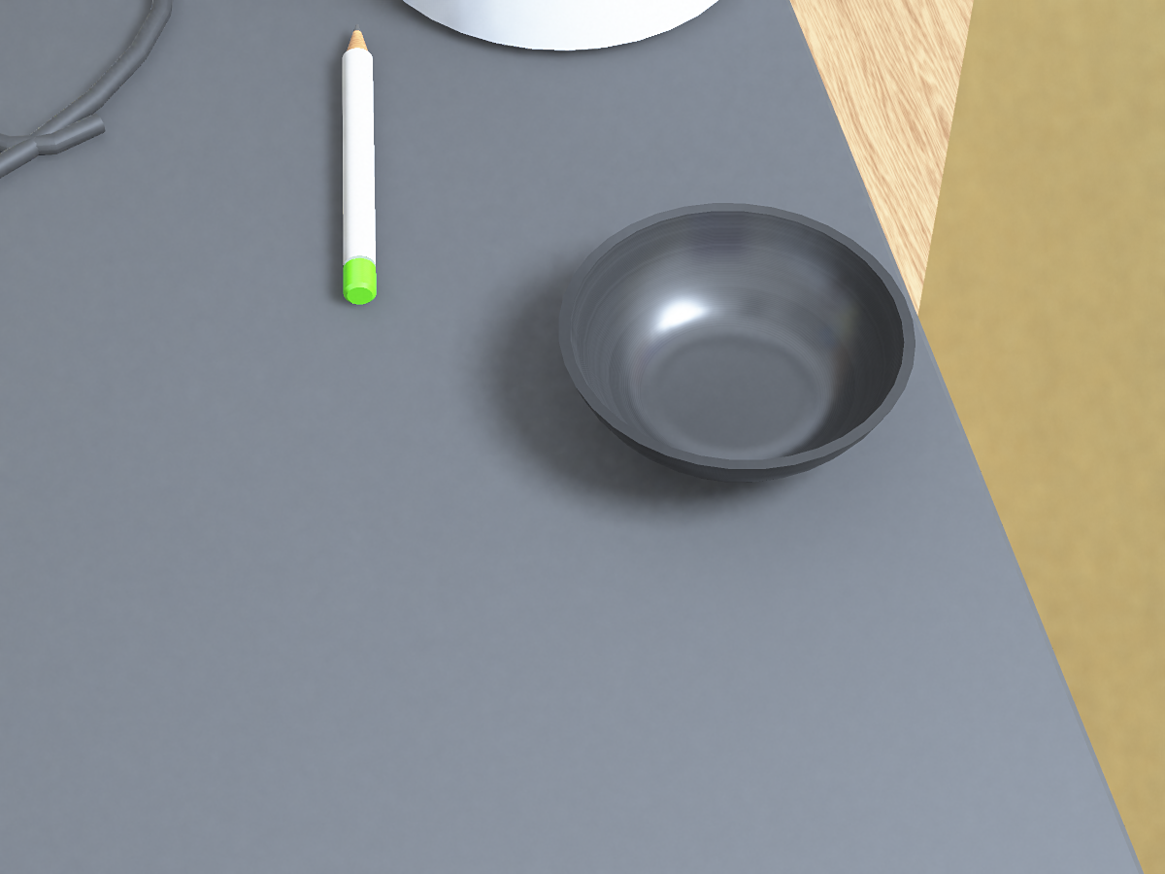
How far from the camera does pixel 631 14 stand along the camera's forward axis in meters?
0.82

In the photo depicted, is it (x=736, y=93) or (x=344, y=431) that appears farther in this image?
(x=736, y=93)

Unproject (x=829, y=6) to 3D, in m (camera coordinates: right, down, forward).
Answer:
(0.195, -0.340, 2.197)

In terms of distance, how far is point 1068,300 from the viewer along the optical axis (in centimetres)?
132.2

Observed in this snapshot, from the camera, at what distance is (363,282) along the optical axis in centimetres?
76.1

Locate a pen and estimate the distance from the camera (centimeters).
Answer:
[358,173], 78.7 centimeters

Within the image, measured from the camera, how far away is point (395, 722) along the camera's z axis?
0.68m

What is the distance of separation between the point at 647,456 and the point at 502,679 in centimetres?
6.9

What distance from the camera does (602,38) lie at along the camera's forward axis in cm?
82.8

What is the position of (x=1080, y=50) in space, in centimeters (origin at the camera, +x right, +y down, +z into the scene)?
(22.4, -17.4, 125.6)

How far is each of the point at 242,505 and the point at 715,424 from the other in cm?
12.6

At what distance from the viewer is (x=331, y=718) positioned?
68.0 centimetres

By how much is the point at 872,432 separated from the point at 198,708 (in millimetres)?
194

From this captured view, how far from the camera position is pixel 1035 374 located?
1.39 m

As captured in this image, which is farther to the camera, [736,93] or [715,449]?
[736,93]

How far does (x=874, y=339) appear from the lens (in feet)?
2.43

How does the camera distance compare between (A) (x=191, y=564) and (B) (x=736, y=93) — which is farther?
(B) (x=736, y=93)

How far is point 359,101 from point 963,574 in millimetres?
229
